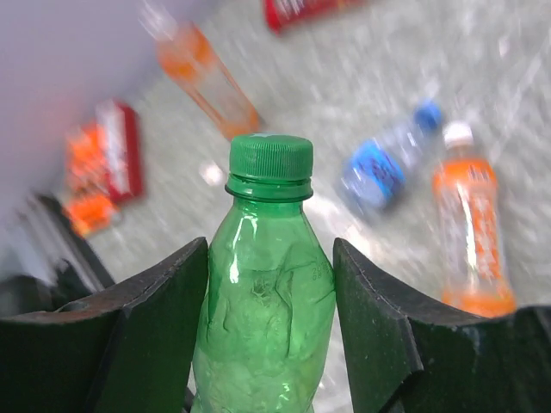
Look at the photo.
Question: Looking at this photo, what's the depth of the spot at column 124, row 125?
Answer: approximately 0.594m

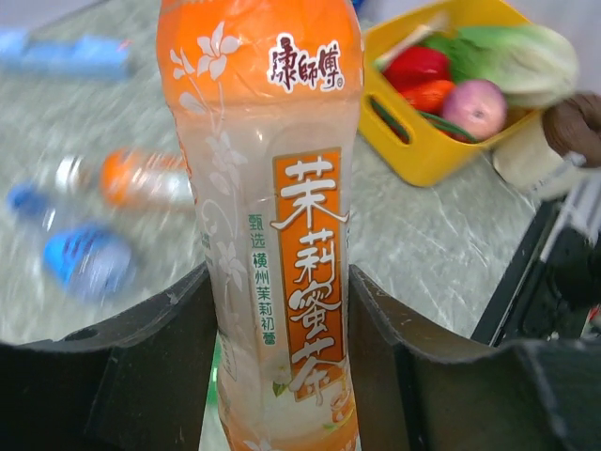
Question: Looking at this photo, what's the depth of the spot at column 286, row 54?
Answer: approximately 0.084m

